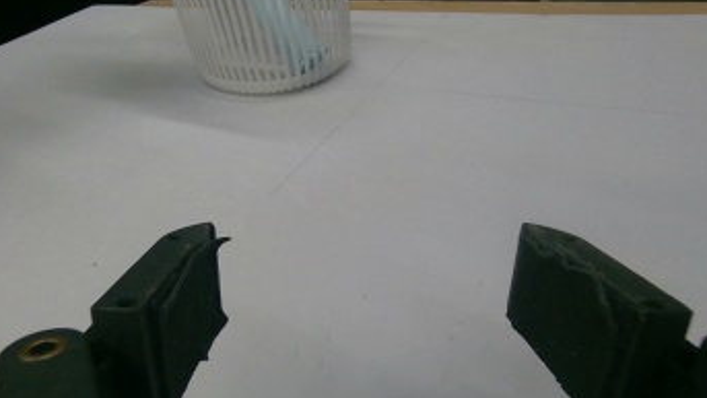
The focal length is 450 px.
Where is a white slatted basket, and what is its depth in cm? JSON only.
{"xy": [266, 40], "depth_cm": 29.3}
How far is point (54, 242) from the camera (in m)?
0.23
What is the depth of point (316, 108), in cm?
29.9
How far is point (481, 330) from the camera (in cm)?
15.9
